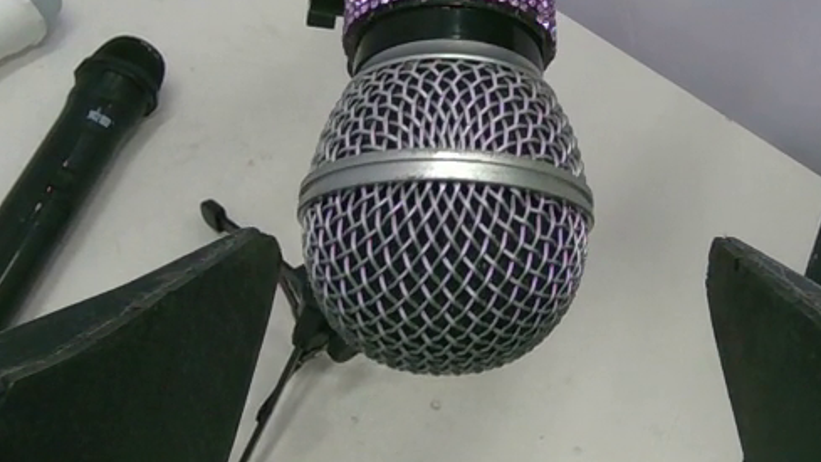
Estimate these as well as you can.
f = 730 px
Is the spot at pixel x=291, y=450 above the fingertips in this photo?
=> No.
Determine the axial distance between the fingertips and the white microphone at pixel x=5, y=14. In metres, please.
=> 0.274 metres.
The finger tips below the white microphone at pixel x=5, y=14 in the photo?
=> Yes.
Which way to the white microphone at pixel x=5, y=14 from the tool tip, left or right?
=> Left.
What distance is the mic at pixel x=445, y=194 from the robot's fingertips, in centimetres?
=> 3.7 centimetres.
